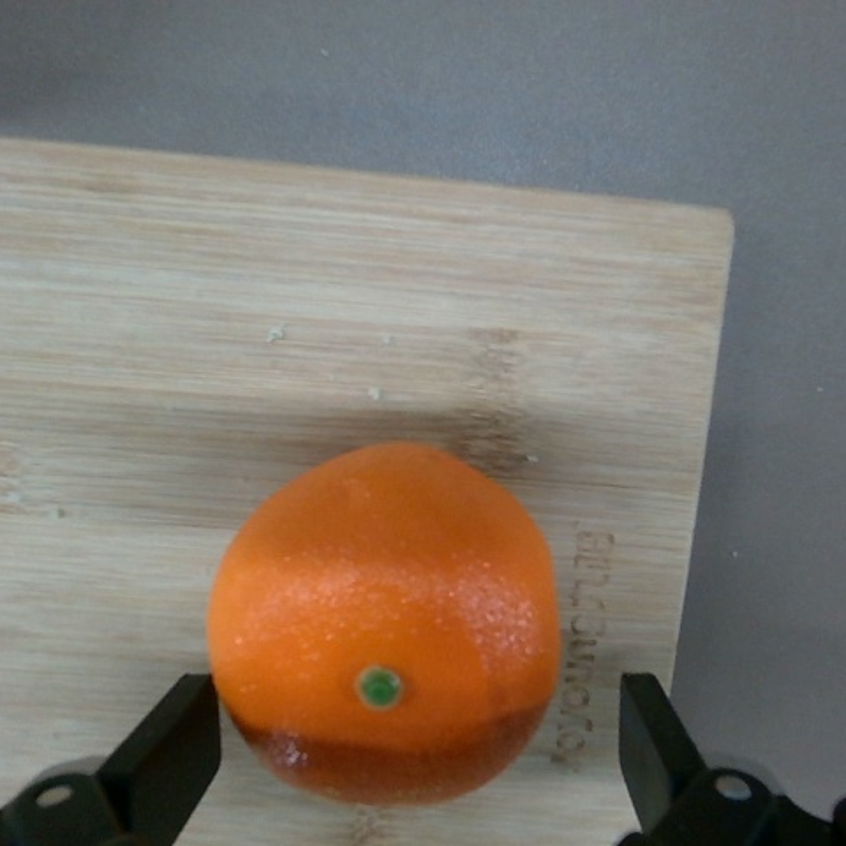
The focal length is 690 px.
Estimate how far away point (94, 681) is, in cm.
18.0
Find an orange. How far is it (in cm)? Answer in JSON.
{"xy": [381, 623], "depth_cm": 11.9}
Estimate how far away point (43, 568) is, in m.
0.174
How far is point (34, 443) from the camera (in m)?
0.169
